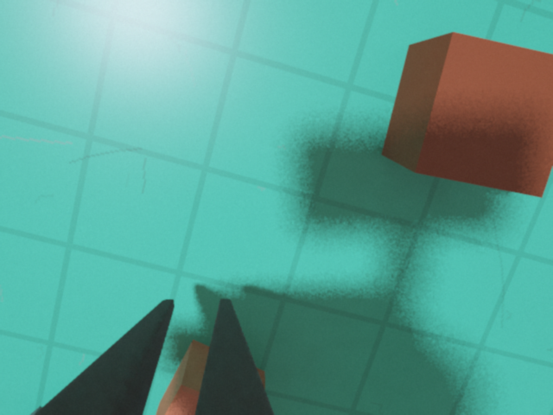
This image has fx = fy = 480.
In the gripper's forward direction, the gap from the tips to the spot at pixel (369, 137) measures 2.6 cm.
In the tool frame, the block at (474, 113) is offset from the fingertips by 8.1 cm right, 6.2 cm up and 1.3 cm back.
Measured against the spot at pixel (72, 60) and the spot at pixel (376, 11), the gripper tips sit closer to the spot at pixel (72, 60).
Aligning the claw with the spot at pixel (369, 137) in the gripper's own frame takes 6.1 cm right and 5.2 cm up.
